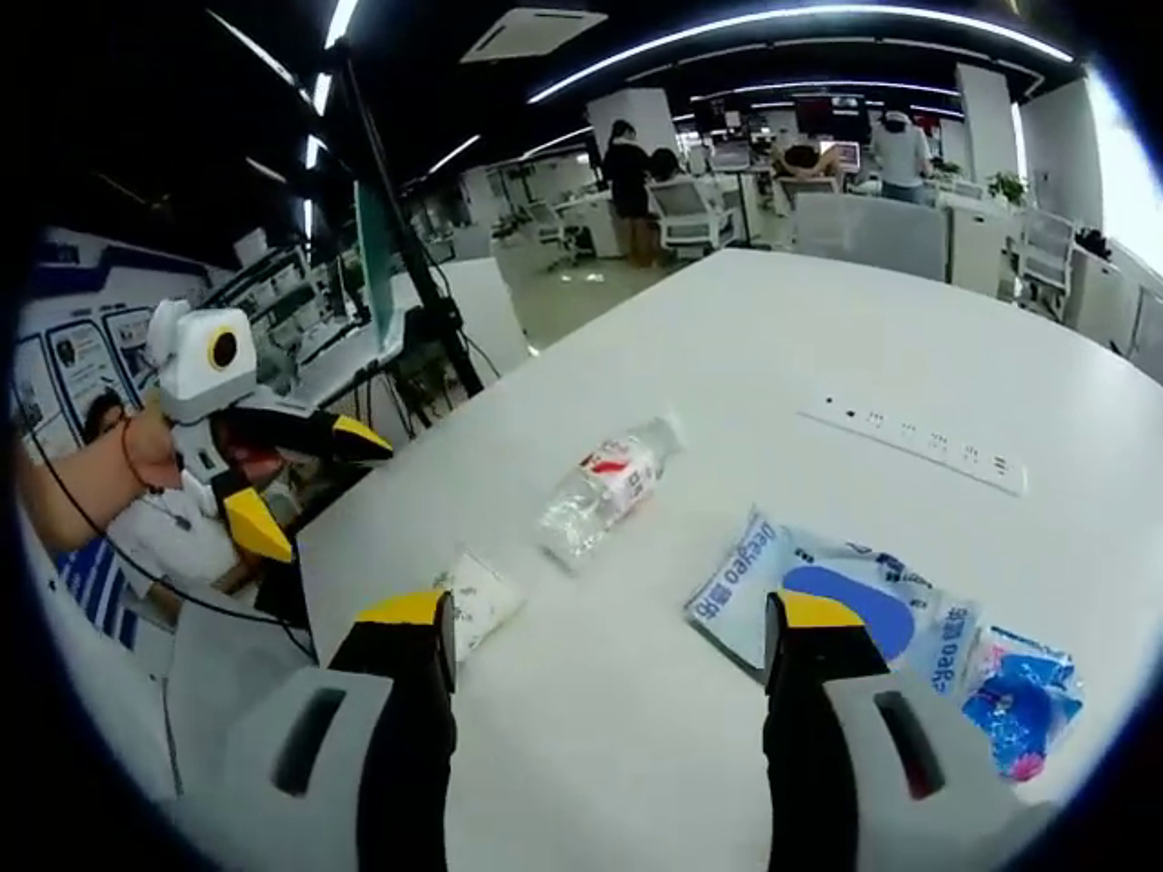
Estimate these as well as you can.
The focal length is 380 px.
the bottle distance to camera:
0.317 meters
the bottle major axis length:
0.167 meters
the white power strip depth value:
0.299 meters
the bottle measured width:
0.060 meters
